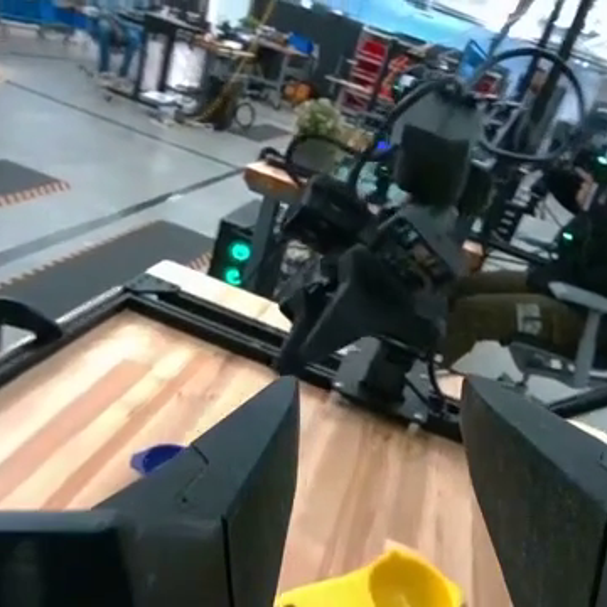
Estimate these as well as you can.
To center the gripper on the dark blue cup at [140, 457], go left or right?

Left.

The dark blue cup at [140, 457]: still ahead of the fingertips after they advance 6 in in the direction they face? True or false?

True.

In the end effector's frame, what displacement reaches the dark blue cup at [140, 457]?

Left: 7.5 in, down: 9.5 in and forward: 12.7 in.

